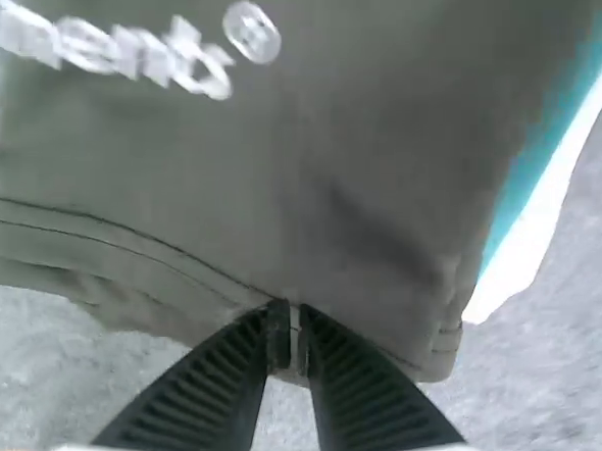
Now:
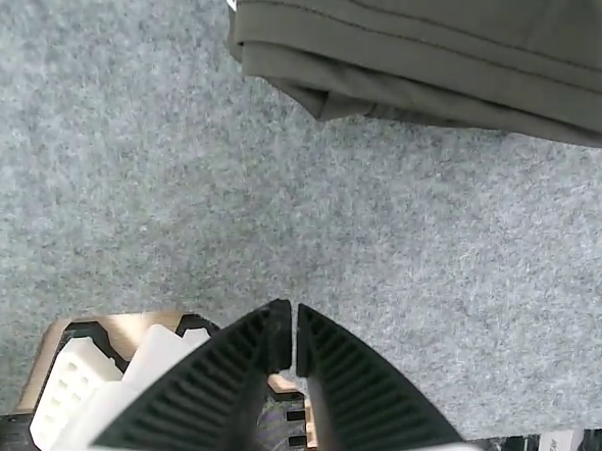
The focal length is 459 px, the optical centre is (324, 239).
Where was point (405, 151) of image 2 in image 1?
hidden
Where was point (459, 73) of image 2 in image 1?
hidden
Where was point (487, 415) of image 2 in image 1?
out of view
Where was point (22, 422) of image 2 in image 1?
out of view
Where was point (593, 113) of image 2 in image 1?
hidden
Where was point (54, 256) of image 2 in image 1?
out of view
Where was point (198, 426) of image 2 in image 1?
on the gripper
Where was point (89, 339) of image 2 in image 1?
out of view
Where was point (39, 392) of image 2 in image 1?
out of view
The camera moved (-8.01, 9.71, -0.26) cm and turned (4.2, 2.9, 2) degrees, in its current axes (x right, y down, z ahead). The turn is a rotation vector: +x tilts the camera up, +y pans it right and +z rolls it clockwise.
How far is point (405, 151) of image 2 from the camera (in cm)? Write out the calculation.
Same point in image 1: hidden, so can't triangulate
Estimated depth ≈ 20.8 cm
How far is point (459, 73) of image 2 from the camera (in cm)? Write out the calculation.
Same point in image 1: hidden, so can't triangulate
Estimated depth ≈ 15.0 cm
